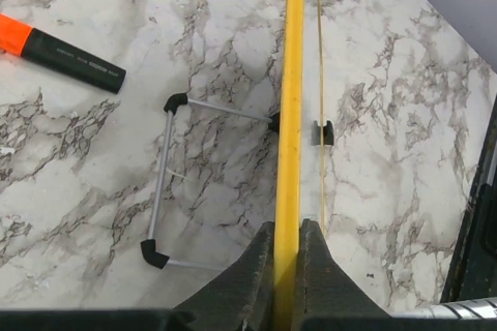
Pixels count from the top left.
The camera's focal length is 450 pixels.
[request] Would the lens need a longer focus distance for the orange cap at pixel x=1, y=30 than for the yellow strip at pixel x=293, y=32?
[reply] yes
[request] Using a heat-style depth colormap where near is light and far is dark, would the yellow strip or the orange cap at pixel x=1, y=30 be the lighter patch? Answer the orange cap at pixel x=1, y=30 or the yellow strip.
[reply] the yellow strip
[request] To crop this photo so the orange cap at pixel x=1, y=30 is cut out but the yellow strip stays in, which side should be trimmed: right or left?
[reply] left
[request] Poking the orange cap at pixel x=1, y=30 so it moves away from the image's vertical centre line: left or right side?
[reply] right
